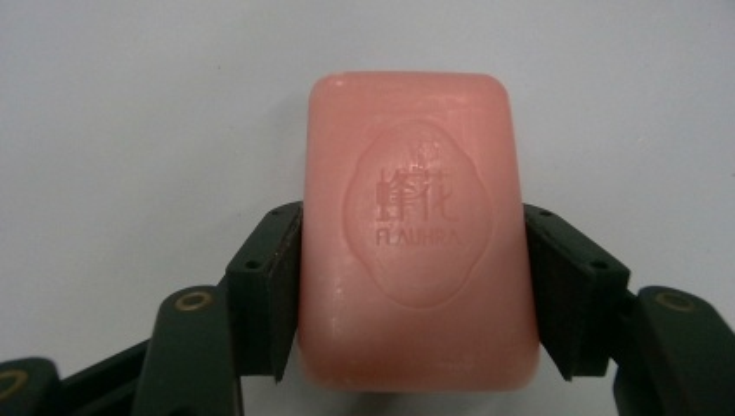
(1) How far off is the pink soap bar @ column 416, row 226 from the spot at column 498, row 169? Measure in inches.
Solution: I'd say 0.8in.
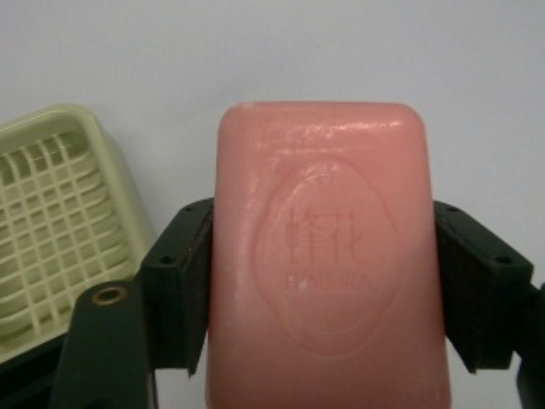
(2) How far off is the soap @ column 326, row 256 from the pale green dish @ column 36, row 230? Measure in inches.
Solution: I'd say 6.5in.
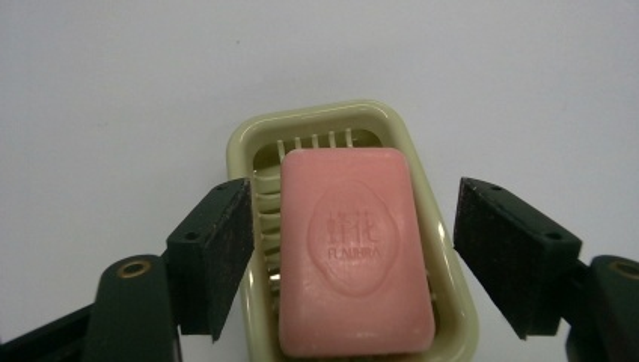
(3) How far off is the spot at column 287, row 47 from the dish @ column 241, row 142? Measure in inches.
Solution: I'd say 3.9in.
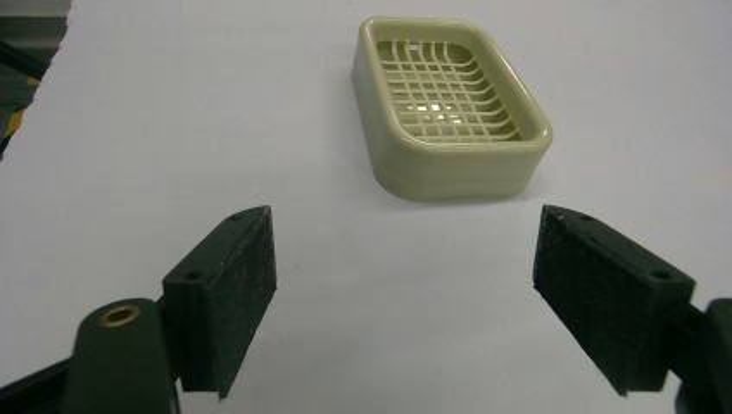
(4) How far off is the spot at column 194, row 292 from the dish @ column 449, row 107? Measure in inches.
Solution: I'd say 7.2in.
